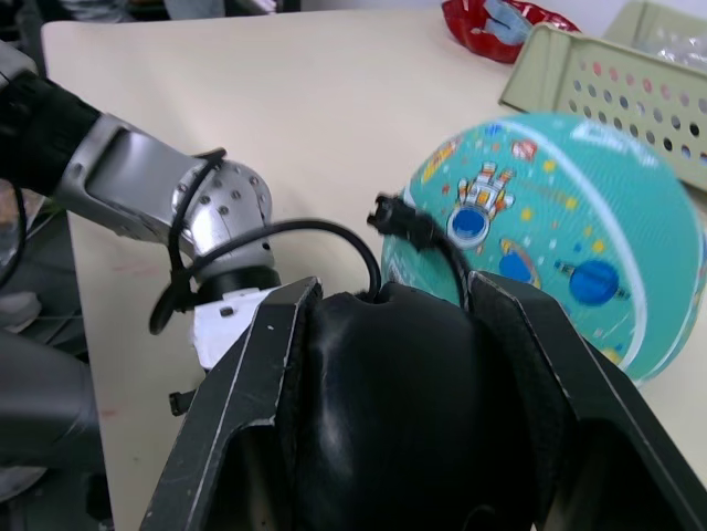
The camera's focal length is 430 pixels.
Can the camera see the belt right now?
No
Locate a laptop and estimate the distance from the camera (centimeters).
No laptop in view
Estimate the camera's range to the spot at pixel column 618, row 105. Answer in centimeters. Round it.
47
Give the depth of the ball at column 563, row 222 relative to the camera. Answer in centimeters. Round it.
19
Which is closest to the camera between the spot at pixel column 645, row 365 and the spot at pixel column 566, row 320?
spot at pixel column 566, row 320
